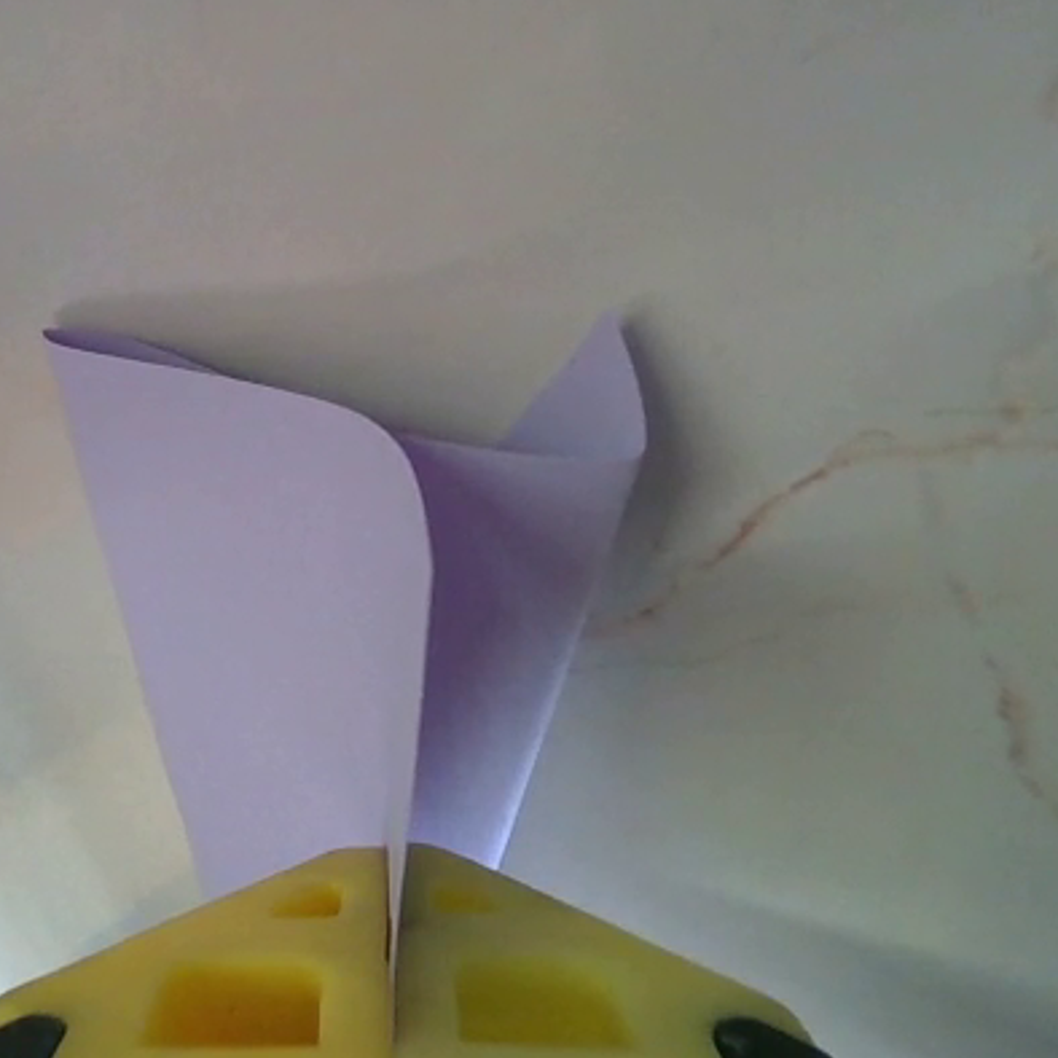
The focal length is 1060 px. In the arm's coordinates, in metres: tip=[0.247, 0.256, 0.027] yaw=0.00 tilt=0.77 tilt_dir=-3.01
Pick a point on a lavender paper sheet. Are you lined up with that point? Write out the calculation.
Lavender paper sheet: at (355, 600)
Where the gripper would land if it went straight down: (498, 811)
Offset right in the image ~ -0.019 m
Offset up in the image ~ 0.016 m
Image right, in the arm's axes = (cos(yaw), sin(yaw)) = (cos(0.00), sin(0.00)) = (1.000, 0.000)
Image up, in the arm's axes = (-sin(yaw), cos(yaw)) = (0.000, 1.000)
Move = offset right * image right + offset up * image up = -0.019 * (1.000, 0.000) + 0.016 * (0.000, 1.000) = (-0.019, 0.016) m
Goal = tip + move = (0.247, 0.256) + (-0.019, 0.016) = (0.228, 0.272) m
Distance to move = sqrt((-0.019)**2 + 0.016**2) = 0.025 m
Lined up (within 0.02 m)? 0.025 >= 0.02, so no
